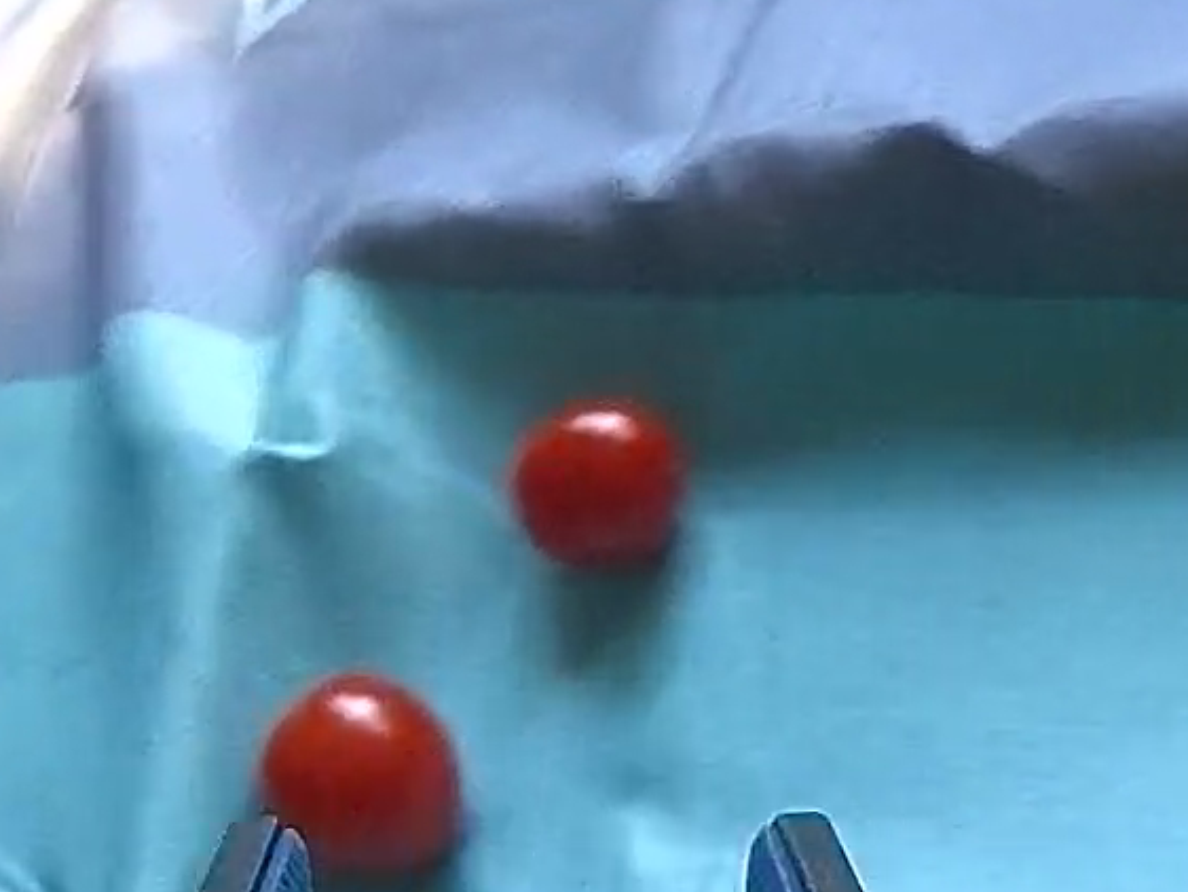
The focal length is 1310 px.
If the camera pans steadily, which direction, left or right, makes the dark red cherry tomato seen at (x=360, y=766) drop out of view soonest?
Right
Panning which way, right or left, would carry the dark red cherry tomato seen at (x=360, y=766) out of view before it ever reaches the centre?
Right
